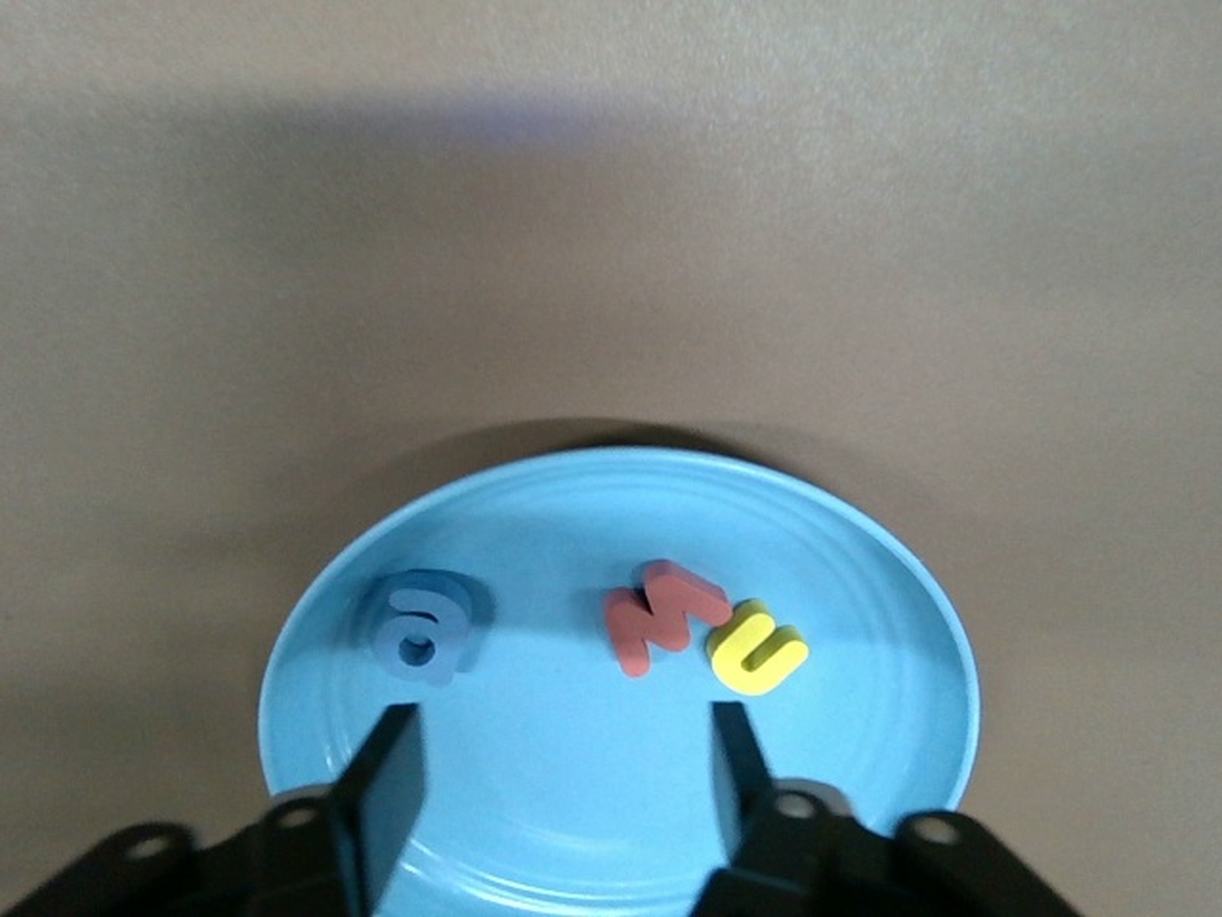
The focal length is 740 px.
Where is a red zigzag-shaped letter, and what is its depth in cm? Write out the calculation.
Location: (659, 616)
Edge pixels: (611, 642), (706, 581)
Apparent size = √((706 − 611)² + (642 − 581)²) = 113 px
Actual size ≈ 3.1 cm
Depth = focal length × actual size / apparent size = 740 × 3.1 / 113 = 20.3 cm
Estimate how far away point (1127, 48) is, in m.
0.154
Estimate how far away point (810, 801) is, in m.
0.113
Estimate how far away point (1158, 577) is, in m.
0.208
